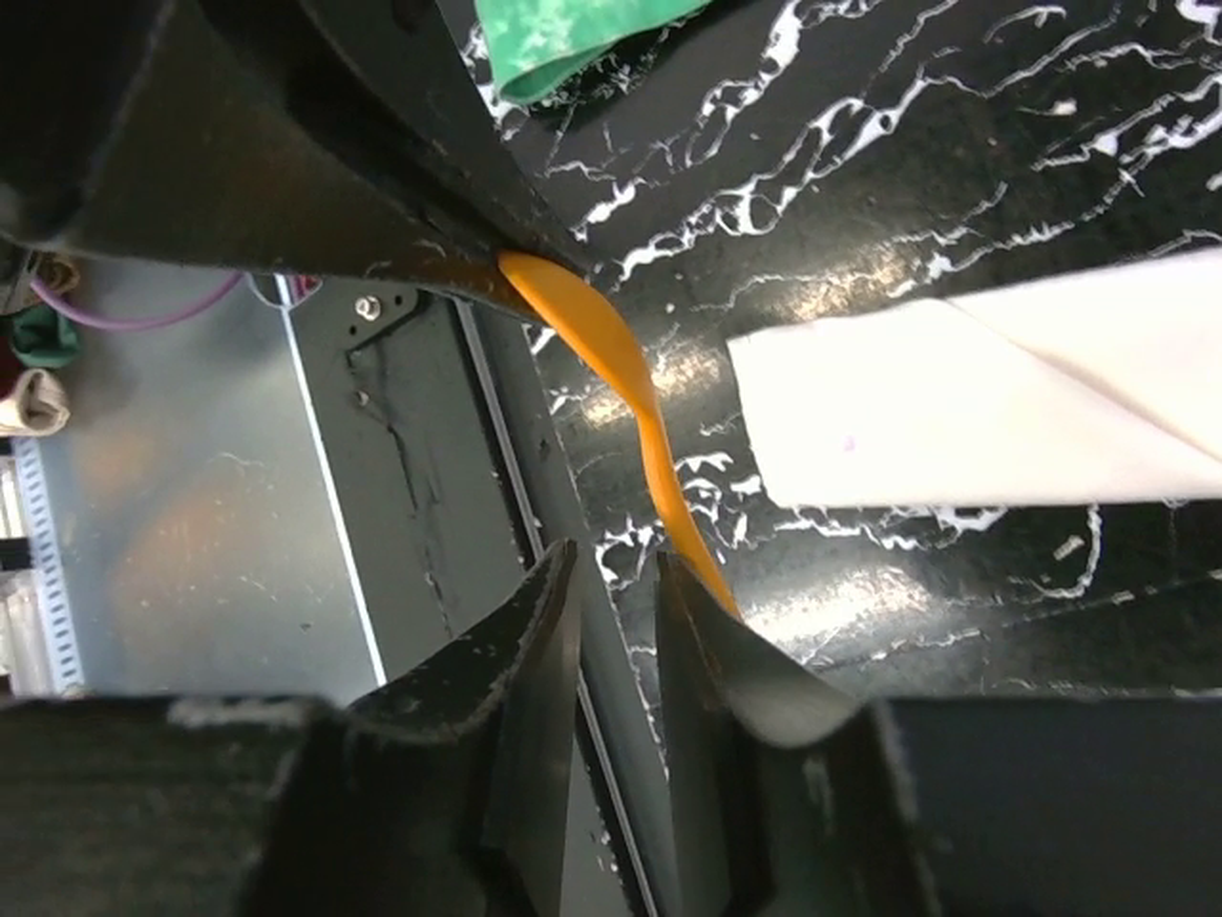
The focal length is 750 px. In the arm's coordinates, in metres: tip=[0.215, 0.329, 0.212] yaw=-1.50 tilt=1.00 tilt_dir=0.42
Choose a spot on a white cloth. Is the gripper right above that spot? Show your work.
White cloth: pixel (1062, 390)
Going straight down, the gripper lands at: (826, 527)
Error right in the picture ~ 0.089 m
Error up in the picture ~ 0.049 m
Picture right, in the arm's axes = (cos(yaw), sin(yaw)) = (cos(-1.50), sin(-1.50)) = (0.071, -0.997)
Picture up, in the arm's axes = (-sin(yaw), cos(yaw)) = (0.997, 0.071)
Move = error right * picture right + error up * picture up = 0.089 * (0.071, -0.997) + 0.049 * (0.997, 0.071) = (0.055, -0.085) m
Target = tip + move = (0.215, 0.329) + (0.055, -0.085) = (0.270, 0.244) m
Length of the move = sqrt(0.055**2 + (-0.085)**2) = 0.101 m
Lined up (within 0.02 m)? 0.101 >= 0.02, so no
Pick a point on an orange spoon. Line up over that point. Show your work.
Orange spoon: pixel (558, 295)
Going straight down, the gripper lands at: (826, 527)
Error right in the picture ~ 0.000 m
Error up in the picture ~ 0.049 m
Picture right, in the arm's axes = (cos(yaw), sin(yaw)) = (cos(-1.50), sin(-1.50)) = (0.071, -0.997)
Picture up, in the arm's axes = (-sin(yaw), cos(yaw)) = (0.997, 0.071)
Move = error right * picture right + error up * picture up = 0.000 * (0.071, -0.997) + 0.049 * (0.997, 0.071) = (0.049, 0.003) m
Target = tip + move = (0.215, 0.329) + (0.049, 0.003) = (0.264, 0.332) m
Length of the move = sqrt(0.049**2 + 0.003**2) = 0.049 m
Lined up before moving (within 0.02 m)? 0.049 >= 0.02, so no
